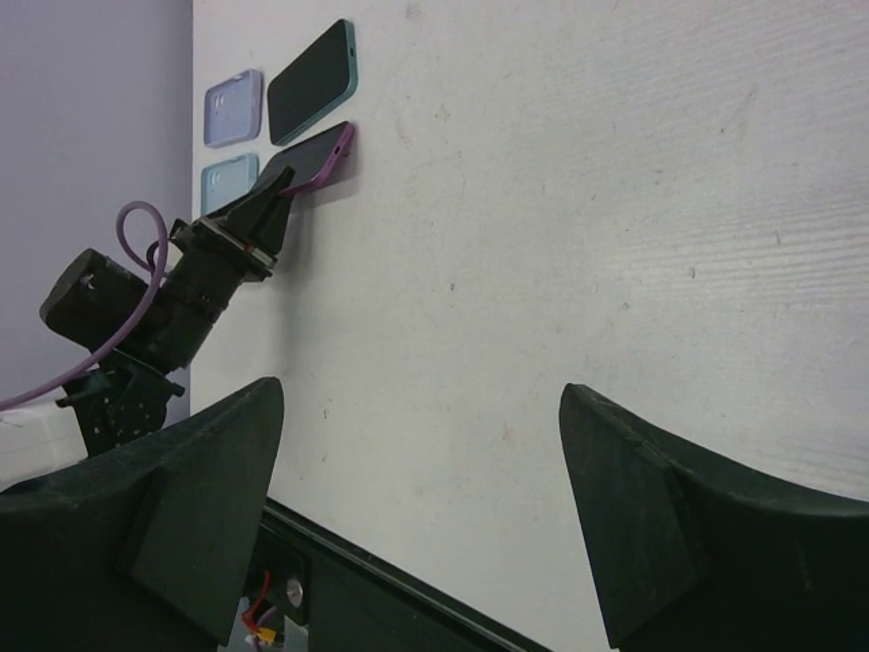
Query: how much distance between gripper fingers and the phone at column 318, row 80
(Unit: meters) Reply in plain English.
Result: Straight-line range from the fingertips to the phone at column 318, row 80: 0.435 metres.
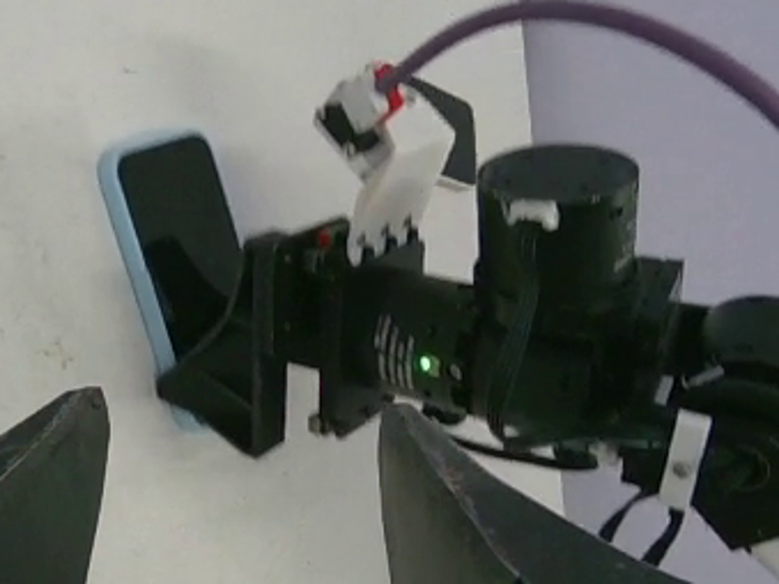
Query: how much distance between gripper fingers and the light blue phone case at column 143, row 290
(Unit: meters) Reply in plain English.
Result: Straight-line range from the fingertips to the light blue phone case: 0.308 metres.
